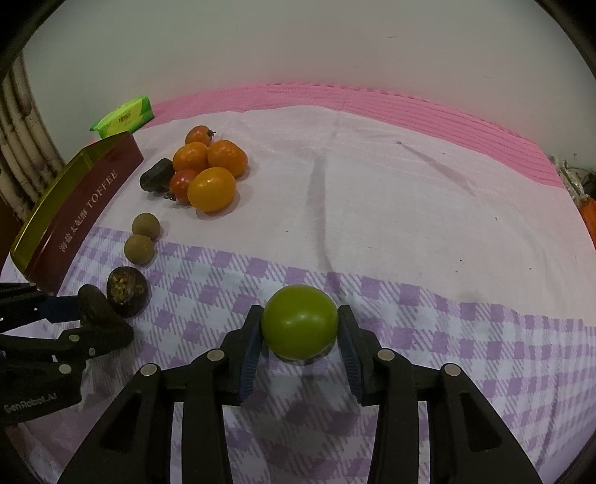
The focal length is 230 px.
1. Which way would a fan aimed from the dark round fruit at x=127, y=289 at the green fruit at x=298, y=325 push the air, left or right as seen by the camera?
right
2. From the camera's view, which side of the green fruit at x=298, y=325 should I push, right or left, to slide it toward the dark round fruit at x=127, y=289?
right
